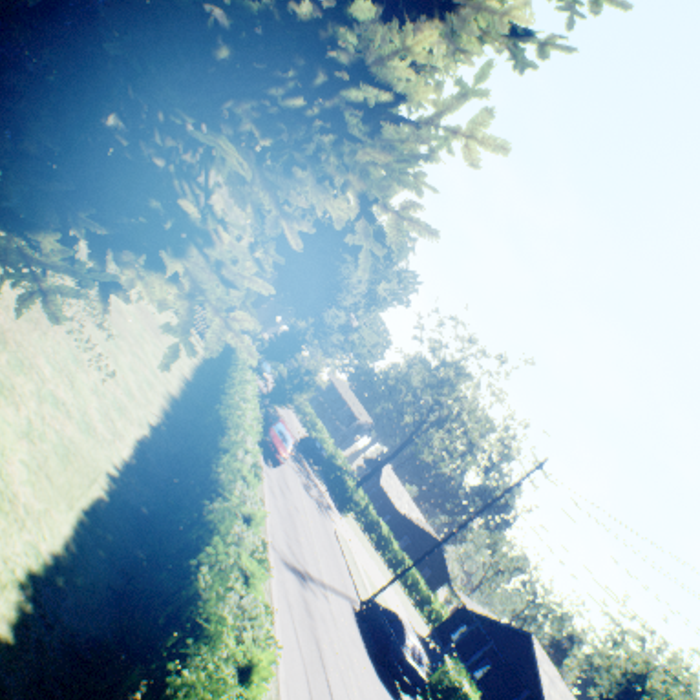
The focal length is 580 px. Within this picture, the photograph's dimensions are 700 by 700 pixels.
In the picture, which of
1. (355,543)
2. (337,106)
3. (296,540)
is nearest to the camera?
(337,106)

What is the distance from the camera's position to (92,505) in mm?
9694

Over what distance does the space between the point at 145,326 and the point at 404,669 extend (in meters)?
16.6

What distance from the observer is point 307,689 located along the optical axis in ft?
46.6

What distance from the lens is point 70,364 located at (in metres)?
12.6

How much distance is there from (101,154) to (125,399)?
756 centimetres

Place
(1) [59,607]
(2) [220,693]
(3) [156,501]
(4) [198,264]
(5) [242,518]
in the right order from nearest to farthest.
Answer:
(2) [220,693]
(1) [59,607]
(4) [198,264]
(5) [242,518]
(3) [156,501]

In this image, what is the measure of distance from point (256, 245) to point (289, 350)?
44.6 meters

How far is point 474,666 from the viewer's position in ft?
154

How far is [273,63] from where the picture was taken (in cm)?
709

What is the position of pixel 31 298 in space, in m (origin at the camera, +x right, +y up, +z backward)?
(-2.84, 0.49, -5.36)

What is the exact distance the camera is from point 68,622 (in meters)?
7.35

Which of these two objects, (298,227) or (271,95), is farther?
(298,227)

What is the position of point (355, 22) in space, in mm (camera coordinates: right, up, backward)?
(96, 5654, -9557)

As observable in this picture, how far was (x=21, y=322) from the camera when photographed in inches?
451

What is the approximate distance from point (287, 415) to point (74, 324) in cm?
5480

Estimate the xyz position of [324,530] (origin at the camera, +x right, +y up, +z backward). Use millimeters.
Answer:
(-1376, -10096, -34639)

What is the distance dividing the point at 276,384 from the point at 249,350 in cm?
2506

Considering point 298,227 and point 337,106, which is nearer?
point 337,106

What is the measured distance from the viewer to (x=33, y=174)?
605 cm

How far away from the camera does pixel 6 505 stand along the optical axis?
7.57 meters

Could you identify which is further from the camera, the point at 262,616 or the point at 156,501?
the point at 156,501

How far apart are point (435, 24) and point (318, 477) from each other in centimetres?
4774
